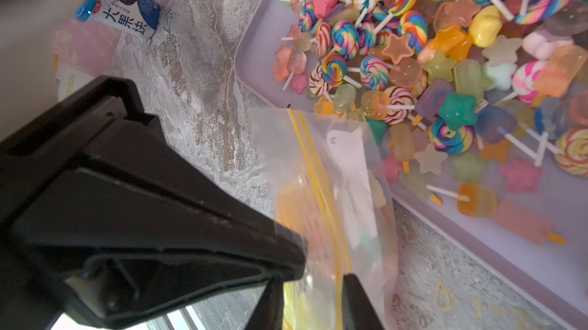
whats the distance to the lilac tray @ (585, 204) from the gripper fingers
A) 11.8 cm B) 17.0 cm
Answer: B
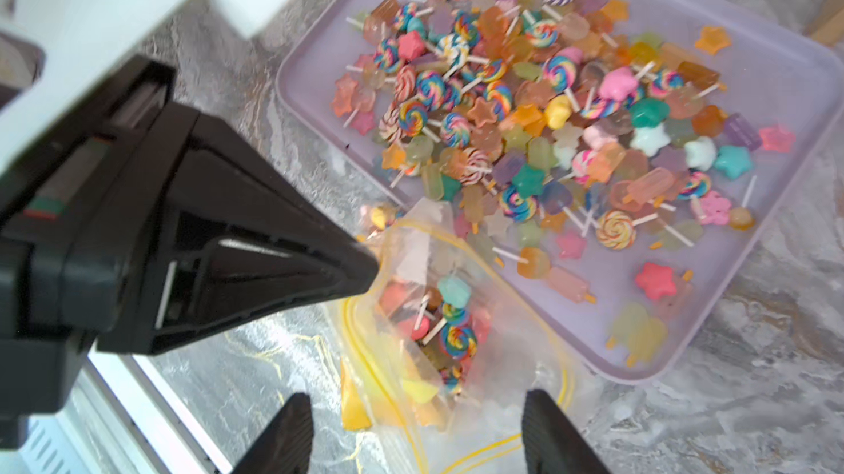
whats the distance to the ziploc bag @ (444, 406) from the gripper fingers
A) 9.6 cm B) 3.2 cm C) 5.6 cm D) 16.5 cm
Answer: D
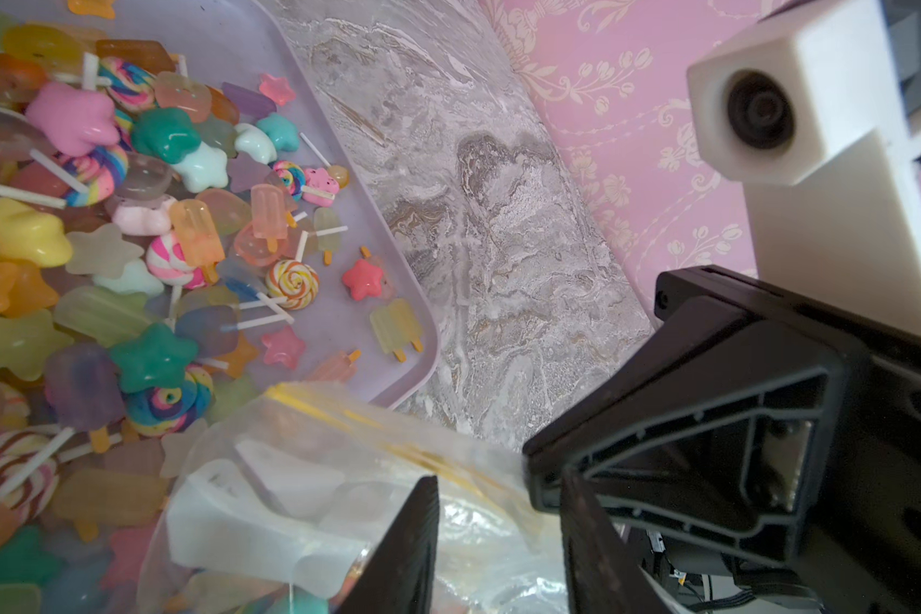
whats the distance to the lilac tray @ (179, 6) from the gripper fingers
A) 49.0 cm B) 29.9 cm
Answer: B
